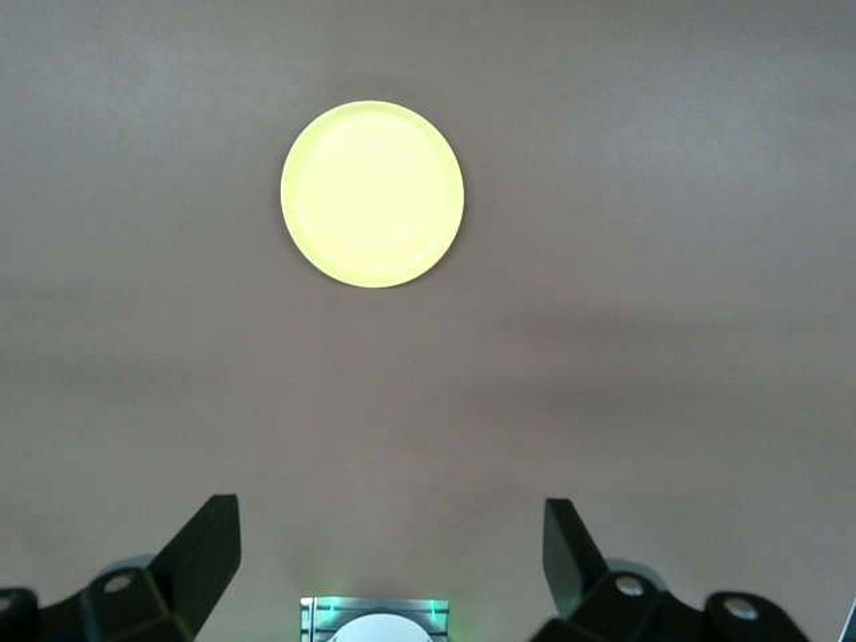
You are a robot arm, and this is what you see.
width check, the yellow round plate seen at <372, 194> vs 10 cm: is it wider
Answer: Yes.
